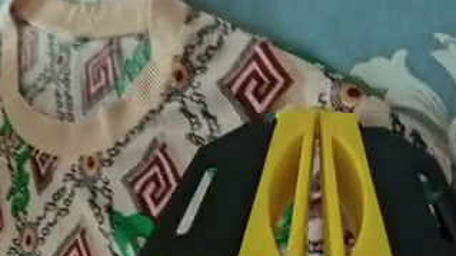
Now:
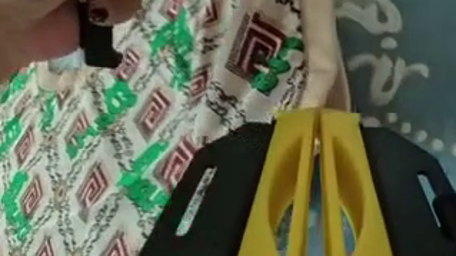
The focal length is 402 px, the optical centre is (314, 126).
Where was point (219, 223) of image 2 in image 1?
on the gripper
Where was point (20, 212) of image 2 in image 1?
out of view
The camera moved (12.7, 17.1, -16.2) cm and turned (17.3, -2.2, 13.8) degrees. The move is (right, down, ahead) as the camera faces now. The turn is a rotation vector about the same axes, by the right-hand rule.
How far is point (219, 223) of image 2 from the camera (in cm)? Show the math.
Match in image 1: it moves with the camera, so can't triangulate
Depth ≈ 8.1 cm
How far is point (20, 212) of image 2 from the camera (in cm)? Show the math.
Match in image 1: out of view, so can't triangulate
Depth ≈ 32.0 cm
